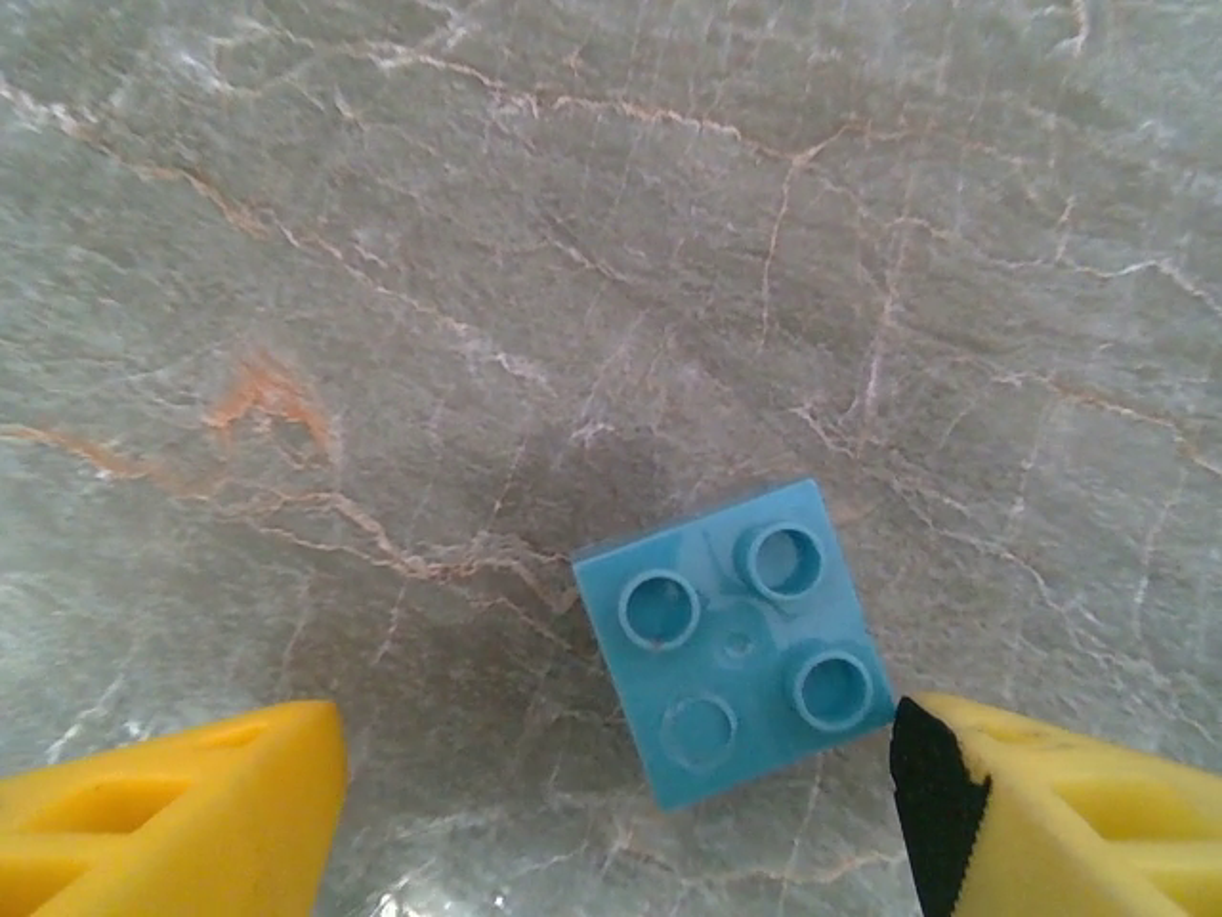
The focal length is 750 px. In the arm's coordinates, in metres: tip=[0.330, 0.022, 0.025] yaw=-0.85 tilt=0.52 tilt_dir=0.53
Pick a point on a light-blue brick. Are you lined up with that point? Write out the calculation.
Light-blue brick: at (736, 640)
Spot straight below the gripper: (611, 738)
Gap right in the picture ≈ 0.015 m
Gap up in the picture ≈ 0.012 m
Picture right, in the arm's axes = (cos(yaw), sin(yaw)) = (cos(-0.85), sin(-0.85)) = (0.660, -0.751)
Picture up, in the arm's axes = (-sin(yaw), cos(yaw)) = (0.751, 0.660)
Move = gap right × picture right + gap up × picture up = 0.015 × (0.660, -0.751) + 0.012 × (0.751, 0.660) = (0.019, -0.003) m
New position = tip + move = (0.330, 0.022) + (0.019, -0.003) = (0.349, 0.019) m
Length of the move = √(0.019² + (-0.003)²) = 0.019 m
Lined up (within 0.02 m)? 0.019 < 0.02, so yes
